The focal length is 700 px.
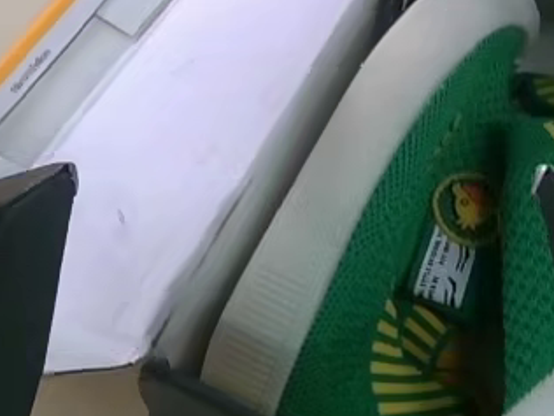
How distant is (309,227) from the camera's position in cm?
19.2

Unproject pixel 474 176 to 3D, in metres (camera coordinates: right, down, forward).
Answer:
(0.058, -0.010, 0.207)

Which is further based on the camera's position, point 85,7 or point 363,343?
point 85,7

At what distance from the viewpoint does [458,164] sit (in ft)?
0.674

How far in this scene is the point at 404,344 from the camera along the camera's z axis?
191 mm

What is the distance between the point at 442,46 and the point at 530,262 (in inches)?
2.68

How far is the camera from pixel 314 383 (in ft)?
0.603

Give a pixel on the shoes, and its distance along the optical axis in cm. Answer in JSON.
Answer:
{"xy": [461, 258], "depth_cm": 20.0}

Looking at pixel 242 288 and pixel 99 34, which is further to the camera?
pixel 99 34

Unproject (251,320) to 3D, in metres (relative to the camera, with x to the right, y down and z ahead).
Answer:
(-0.007, 0.030, 0.187)

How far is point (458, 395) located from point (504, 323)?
0.075 ft

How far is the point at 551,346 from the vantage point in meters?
0.168

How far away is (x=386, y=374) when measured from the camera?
18.8 cm

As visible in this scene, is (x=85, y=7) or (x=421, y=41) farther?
(x=85, y=7)

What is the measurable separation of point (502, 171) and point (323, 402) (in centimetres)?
8.7

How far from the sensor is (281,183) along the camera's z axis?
200 millimetres

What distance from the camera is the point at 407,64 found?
0.203 meters
